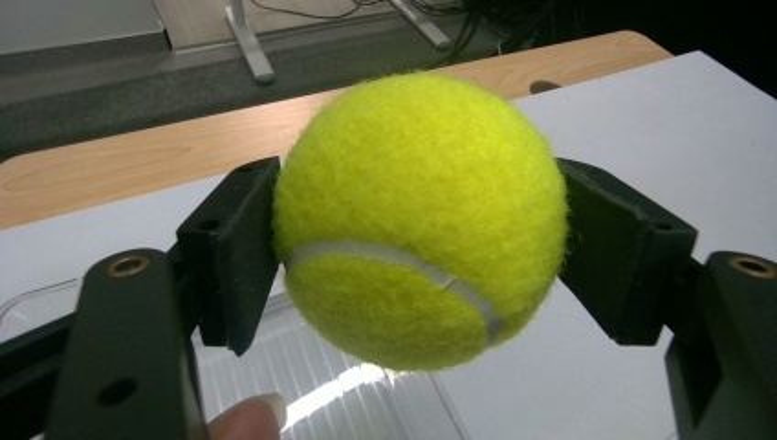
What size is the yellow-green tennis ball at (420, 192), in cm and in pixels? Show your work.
Actual size ≈ 5.5 cm
Edge pixels: (420, 74), (420, 369)
Apparent size = 369 − 74 = 295 px
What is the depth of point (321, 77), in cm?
157.3
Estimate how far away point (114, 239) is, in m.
0.276
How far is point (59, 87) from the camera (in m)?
1.340
